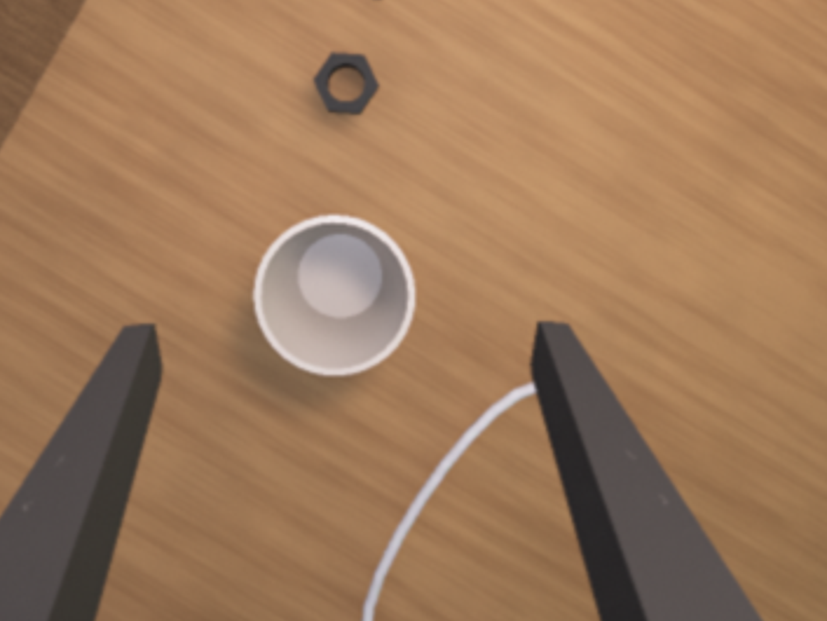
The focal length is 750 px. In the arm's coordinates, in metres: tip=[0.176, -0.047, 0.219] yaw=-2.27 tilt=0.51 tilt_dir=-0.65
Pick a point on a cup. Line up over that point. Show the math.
Cup: pixel (333, 296)
Going straight down, the gripper lands at: (361, 229)
Offset right in the image ≈ -0.017 m
Offset up in the image ≈ -0.043 m
Image right, in the arm's axes = (cos(yaw), sin(yaw)) = (cos(-2.27), sin(-2.27)) = (-0.644, -0.765)
Image up, in the arm's axes = (-sin(yaw), cos(yaw)) = (0.765, -0.644)
Move = offset right × image right + offset up × image up = -0.017 × (-0.644, -0.765) + (-0.043) × (0.765, -0.644) = (-0.022, 0.041) m
Goal = tip + move = (0.176, -0.047) + (-0.022, 0.041) = (0.154, -0.006) m
Length of the move = √((-0.022)² + 0.041²) = 0.047 m
Lined up before moving (within 0.02 m)? 0.047 ≥ 0.02, so no
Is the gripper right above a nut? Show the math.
Nut: pixel (338, 64)
Going straight down, the gripper lands at: (361, 229)
Offset right in the image ≈ -0.013 m
Offset up in the image ≈ 0.088 m
Image right, in the arm's axes = (cos(yaw), sin(yaw)) = (cos(-2.27), sin(-2.27)) = (-0.644, -0.765)
Image up, in the arm's axes = (-sin(yaw), cos(yaw)) = (0.765, -0.644)
Move = offset right × image right + offset up × image up = -0.013 × (-0.644, -0.765) + 0.088 × (0.765, -0.644) = (0.076, -0.047) m
Goal = tip + move = (0.176, -0.047) + (0.076, -0.047) = (0.252, -0.094) m
Length of the move = √(0.076² + (-0.047)²) = 0.089 m
Lined up (within 0.02 m)? 0.089 ≥ 0.02, so no
